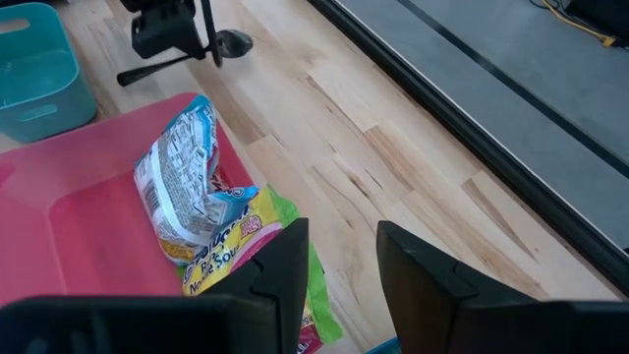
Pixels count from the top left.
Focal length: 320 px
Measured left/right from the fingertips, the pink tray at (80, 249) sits 8.9 inches to the left.
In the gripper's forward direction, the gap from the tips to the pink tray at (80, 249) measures 6.0 inches.
